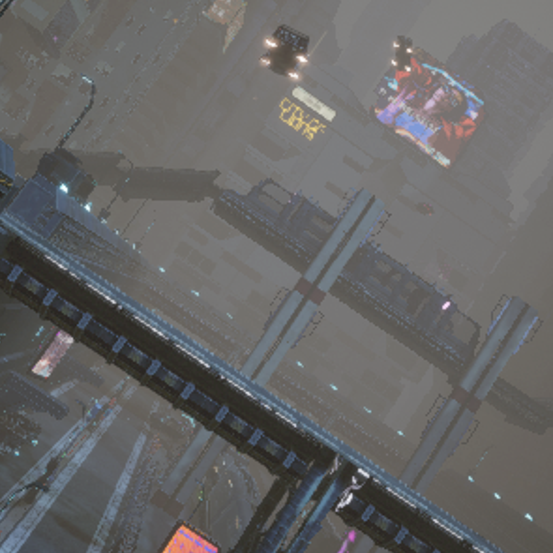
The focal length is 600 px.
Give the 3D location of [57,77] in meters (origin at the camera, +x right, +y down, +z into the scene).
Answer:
(-24.10, -21.68, 64.17)

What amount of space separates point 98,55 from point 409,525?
6013 centimetres

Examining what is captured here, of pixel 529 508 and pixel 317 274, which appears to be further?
pixel 529 508

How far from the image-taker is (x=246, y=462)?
5055cm

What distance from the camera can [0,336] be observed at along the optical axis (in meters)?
25.4

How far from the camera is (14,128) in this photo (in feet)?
212

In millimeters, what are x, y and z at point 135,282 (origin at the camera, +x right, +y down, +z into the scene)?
(-13528, 530, 56416)

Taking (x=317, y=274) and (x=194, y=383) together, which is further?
(x=317, y=274)

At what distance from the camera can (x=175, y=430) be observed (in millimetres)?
58388

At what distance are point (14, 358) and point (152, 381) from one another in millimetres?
13769

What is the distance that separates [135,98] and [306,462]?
197ft

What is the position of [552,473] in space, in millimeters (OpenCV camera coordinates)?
(33994, 24470, 76560)

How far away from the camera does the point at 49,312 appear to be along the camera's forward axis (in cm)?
1919

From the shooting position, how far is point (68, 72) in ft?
211

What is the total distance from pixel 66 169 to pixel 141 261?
88.0 ft

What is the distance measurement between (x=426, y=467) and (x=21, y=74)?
48624mm

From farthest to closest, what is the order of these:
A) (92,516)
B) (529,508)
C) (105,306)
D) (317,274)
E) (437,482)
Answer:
(529,508)
(437,482)
(317,274)
(92,516)
(105,306)

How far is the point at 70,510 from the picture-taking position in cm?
3274

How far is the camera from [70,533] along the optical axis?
30.5 meters

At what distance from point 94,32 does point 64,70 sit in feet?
24.9

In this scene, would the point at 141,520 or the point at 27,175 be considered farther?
the point at 27,175

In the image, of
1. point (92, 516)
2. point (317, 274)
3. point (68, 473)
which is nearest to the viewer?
point (92, 516)

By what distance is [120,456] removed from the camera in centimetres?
4694
